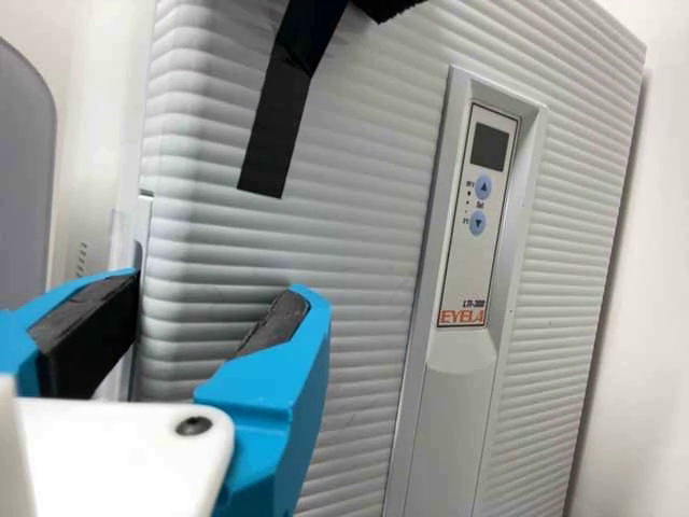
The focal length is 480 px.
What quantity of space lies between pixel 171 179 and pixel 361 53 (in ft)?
0.32

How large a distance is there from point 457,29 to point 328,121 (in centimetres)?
8.8

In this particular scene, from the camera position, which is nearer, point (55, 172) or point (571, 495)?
point (55, 172)

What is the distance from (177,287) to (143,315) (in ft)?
0.06

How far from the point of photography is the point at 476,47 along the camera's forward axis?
0.815 feet

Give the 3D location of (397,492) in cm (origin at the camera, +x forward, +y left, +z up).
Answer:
(26.2, -2.9, -12.7)

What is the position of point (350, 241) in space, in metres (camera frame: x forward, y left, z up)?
(0.222, -0.003, 0.007)

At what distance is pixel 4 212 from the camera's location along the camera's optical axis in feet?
0.70

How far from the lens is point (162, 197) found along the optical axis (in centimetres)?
18.0

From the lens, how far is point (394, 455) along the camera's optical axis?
0.26m

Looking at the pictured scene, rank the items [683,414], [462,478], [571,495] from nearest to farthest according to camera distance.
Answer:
[462,478] → [683,414] → [571,495]

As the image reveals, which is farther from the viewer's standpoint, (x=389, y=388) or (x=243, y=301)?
(x=389, y=388)

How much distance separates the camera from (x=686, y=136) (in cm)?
34.6

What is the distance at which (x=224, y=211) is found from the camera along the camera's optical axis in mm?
187

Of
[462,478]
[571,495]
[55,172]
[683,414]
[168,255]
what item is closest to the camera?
[168,255]

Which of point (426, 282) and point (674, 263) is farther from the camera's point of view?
point (674, 263)

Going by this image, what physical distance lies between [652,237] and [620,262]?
0.03 m

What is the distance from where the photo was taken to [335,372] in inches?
9.01

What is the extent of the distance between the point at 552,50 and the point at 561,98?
0.03 m

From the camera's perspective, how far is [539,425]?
345 mm

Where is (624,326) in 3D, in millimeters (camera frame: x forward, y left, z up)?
(375, -216, -53)

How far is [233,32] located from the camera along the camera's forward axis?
0.587 feet

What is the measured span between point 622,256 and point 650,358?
3.05 inches
